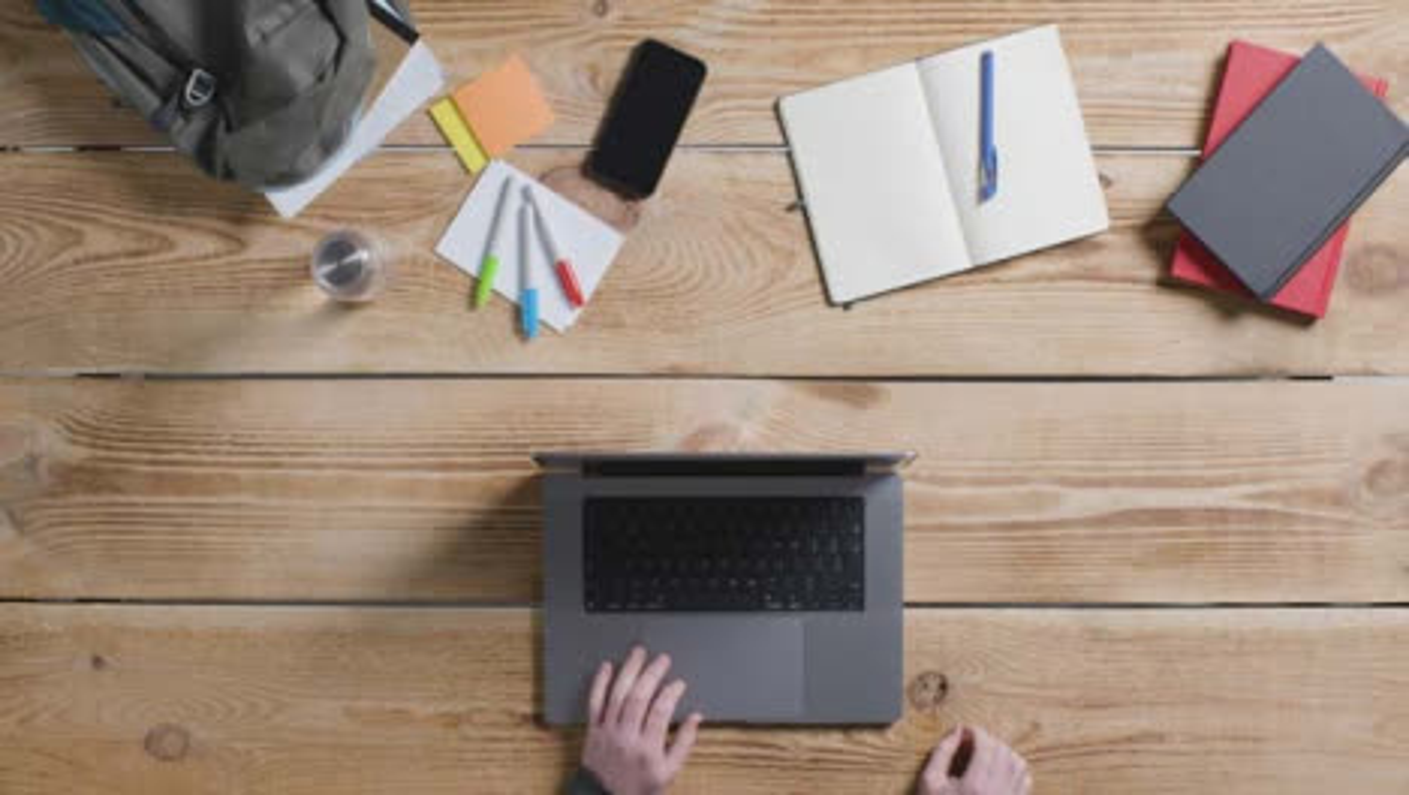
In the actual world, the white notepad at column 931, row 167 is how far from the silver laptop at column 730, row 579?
around 0.45 metres
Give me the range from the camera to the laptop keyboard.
around 1.70 metres
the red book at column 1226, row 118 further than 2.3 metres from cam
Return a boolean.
false
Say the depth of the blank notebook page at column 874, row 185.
around 1.70 metres
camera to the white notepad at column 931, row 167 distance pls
around 1.70 metres
